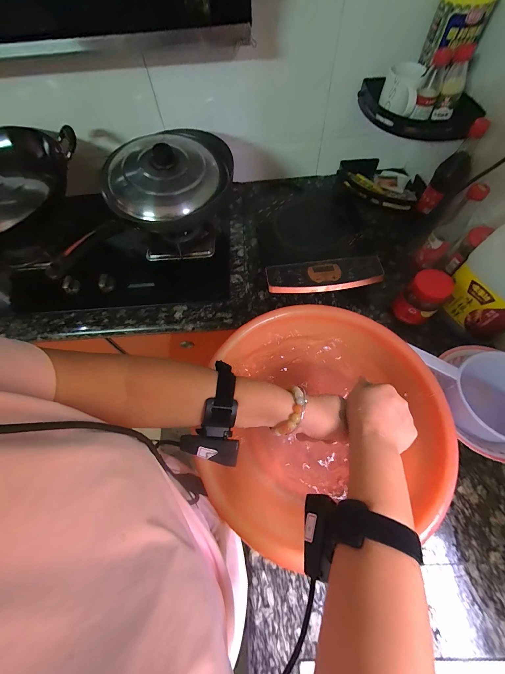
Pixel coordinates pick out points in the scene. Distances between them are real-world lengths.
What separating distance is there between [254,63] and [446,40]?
0.438 m

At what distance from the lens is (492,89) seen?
0.614m

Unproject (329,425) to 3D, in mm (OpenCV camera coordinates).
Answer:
(92, 105, 313)

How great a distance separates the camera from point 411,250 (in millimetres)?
714

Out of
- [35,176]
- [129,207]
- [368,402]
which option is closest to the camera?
[368,402]

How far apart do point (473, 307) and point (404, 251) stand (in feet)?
0.874

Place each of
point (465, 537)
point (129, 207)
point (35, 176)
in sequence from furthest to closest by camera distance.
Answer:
point (35, 176), point (129, 207), point (465, 537)

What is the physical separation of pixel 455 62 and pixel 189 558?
3.150ft

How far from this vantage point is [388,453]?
0.265 m

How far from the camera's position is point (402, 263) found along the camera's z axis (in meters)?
0.702

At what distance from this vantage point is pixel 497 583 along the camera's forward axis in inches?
15.47

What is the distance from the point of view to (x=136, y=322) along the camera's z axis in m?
0.645

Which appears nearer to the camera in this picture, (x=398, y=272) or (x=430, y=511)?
(x=430, y=511)

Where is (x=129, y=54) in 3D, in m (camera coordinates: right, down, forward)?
(-0.282, -0.646, 0.599)

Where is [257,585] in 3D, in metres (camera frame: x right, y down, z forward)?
(0.008, 0.387, 0.408)

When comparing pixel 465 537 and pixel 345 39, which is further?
pixel 345 39

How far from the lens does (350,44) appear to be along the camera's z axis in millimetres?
665

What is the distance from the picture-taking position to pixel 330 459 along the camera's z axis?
436 millimetres

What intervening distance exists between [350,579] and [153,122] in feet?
4.212

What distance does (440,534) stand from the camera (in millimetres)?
429

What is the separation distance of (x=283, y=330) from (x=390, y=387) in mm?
223

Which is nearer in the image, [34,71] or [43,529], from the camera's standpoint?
[43,529]

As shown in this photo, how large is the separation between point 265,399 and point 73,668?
0.222 m
